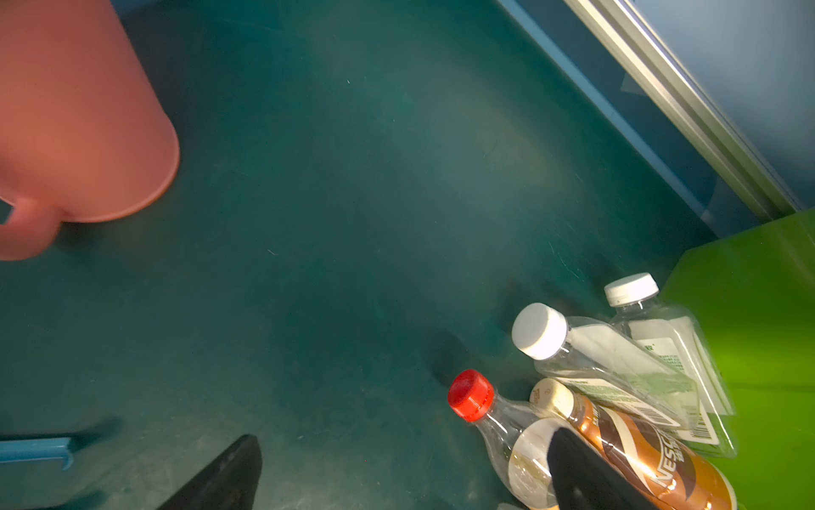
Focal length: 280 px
Query: In image coordinates, must the red-capped bottle located at <498, 424> move up or down to reach the pink watering can located at <74, 119>?
Result: Up
Query: is the pink watering can located at <74, 119> on the left or right of the robot's hand in this shot?
Result: Left
Query: Horizontally in the photo, is the path from the pink watering can located at <74, 119> to the red-capped bottle located at <498, 424> to the right or to the left?
Result: Right
Query: Measured from the camera, is the pink watering can located at <74, 119> closer or farther than the red-capped bottle located at <498, 424>?
Result: Closer
